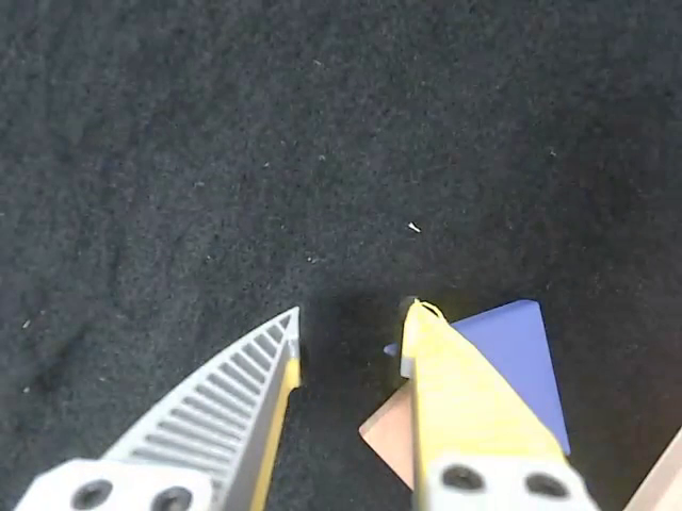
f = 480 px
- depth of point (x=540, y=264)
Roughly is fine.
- The depth of point (x=540, y=264) is 6 in.
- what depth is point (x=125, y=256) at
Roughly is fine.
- The depth of point (x=125, y=256) is 6 in.
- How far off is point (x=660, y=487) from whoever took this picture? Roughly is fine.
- The distance between the lens and point (x=660, y=487) is 6 in.
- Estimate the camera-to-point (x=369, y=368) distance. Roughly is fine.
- Along the camera's viewing axis, point (x=369, y=368) is 6 in out.
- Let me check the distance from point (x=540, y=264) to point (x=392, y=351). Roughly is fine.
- Point (x=392, y=351) lies at a distance from point (x=540, y=264) of about 2 in.
